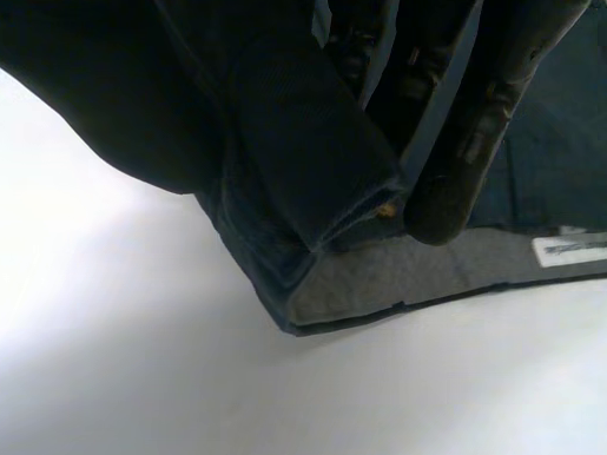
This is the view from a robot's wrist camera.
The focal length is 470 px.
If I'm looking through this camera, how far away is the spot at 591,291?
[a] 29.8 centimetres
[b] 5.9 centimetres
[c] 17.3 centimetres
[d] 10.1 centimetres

[a] 29.8 centimetres

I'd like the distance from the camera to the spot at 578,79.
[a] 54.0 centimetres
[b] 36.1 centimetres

[b] 36.1 centimetres

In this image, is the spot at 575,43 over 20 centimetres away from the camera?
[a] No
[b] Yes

[b] Yes

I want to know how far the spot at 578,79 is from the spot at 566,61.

1.7 centimetres

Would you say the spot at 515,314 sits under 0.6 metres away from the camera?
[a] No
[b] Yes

[b] Yes

